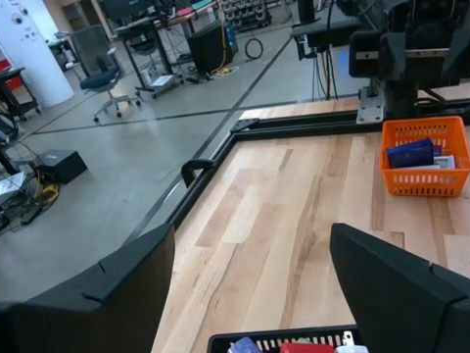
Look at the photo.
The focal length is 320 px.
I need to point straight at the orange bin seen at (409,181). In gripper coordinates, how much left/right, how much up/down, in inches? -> 10 inches right and 4 inches down
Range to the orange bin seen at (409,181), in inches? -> 18 inches
